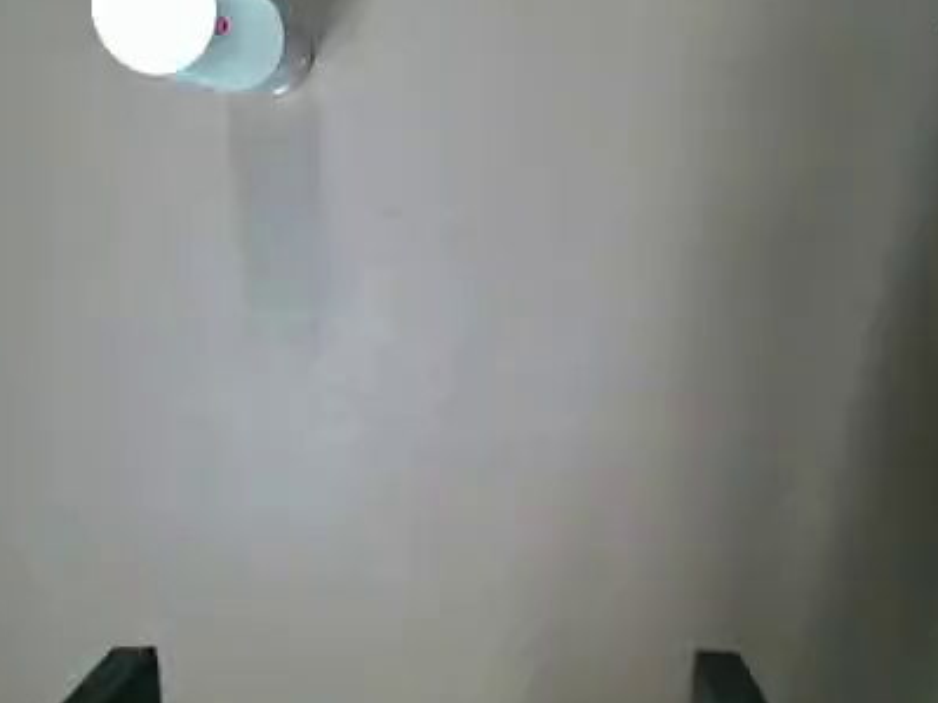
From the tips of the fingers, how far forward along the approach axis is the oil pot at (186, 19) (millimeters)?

283 mm in the pointing direction.

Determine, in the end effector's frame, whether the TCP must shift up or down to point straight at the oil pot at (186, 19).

Go up.

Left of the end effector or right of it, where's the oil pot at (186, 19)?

Left!

